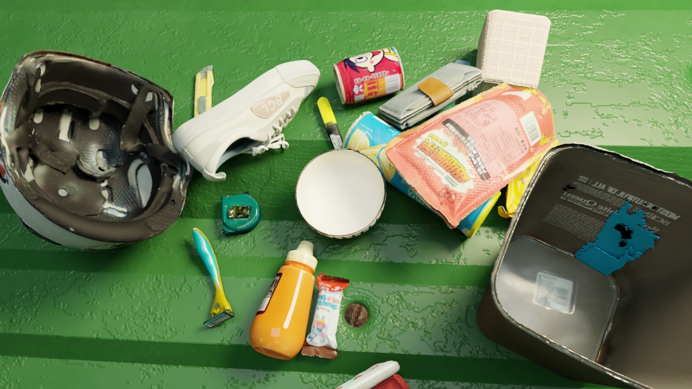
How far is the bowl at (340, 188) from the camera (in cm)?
65.6
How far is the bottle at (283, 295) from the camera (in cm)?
62.0
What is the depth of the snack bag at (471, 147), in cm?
61.3
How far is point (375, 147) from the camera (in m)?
0.63
